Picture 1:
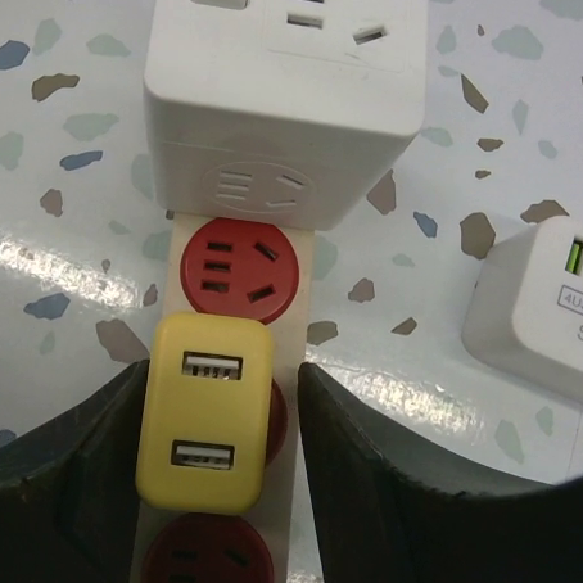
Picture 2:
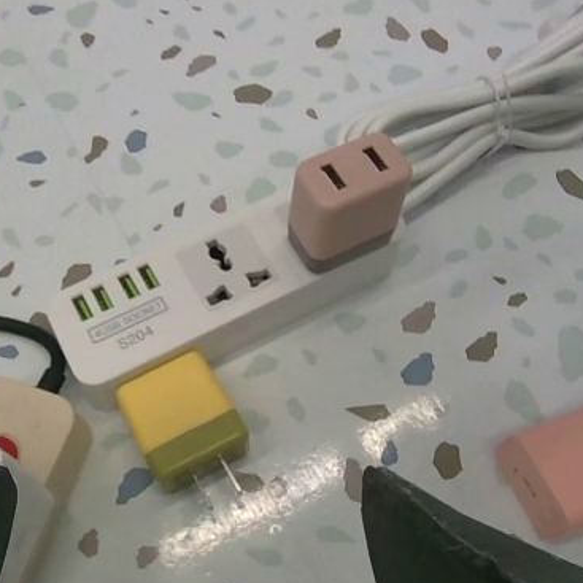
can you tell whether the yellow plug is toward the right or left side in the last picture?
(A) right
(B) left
B
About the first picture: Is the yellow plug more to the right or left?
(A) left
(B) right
A
